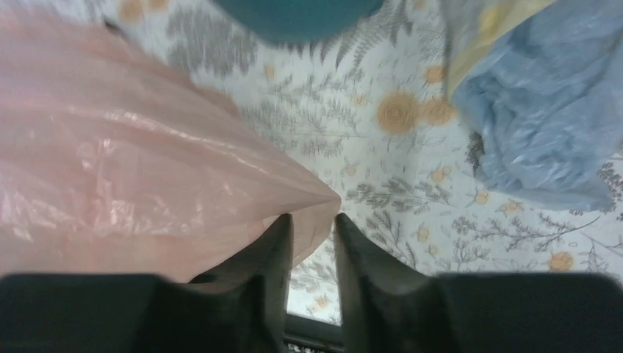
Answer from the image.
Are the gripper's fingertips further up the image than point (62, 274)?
yes
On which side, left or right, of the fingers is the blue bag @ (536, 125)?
right
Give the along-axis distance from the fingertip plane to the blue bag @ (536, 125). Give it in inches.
~3.7 inches
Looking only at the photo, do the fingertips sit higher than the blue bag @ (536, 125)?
no
